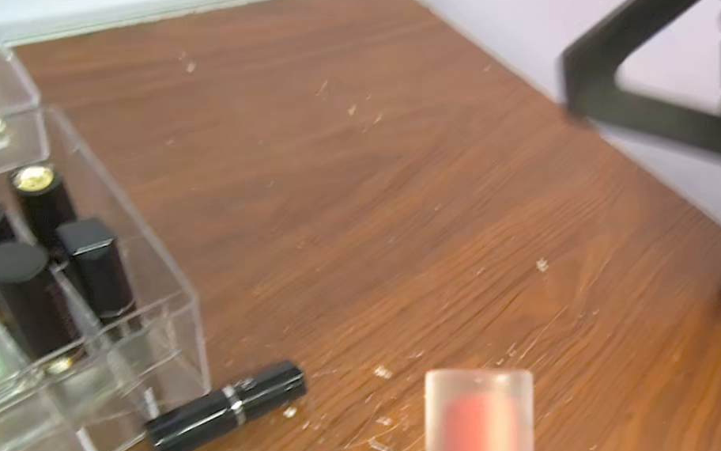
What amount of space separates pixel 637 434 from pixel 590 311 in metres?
0.097

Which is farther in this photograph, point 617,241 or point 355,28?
point 355,28

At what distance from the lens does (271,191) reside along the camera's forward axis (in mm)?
407

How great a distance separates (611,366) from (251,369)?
0.771 feet

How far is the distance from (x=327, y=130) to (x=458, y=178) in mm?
110

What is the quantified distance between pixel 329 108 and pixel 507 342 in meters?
0.250

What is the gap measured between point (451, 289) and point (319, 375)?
113 mm

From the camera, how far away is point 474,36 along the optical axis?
678 mm

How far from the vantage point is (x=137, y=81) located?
46.8 centimetres

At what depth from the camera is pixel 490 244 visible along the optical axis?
1.336ft

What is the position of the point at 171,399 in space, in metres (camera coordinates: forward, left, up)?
(0.273, 0.090, -0.081)

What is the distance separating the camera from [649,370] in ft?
1.115

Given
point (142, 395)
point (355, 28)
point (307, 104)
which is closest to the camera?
point (142, 395)

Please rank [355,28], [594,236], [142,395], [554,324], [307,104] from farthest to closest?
1. [355,28]
2. [307,104]
3. [594,236]
4. [554,324]
5. [142,395]

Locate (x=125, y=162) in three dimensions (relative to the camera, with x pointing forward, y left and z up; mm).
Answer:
(403, 146, 31)

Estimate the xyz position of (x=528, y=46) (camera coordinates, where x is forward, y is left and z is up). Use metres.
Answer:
(0.629, -0.193, 0.183)

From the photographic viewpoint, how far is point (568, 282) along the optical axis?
391mm

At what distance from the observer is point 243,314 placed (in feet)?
1.078

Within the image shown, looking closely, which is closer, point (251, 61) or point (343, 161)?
point (343, 161)

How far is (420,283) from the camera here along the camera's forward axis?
36.7 centimetres

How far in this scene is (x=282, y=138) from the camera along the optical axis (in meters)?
0.452

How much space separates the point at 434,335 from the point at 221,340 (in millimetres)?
124
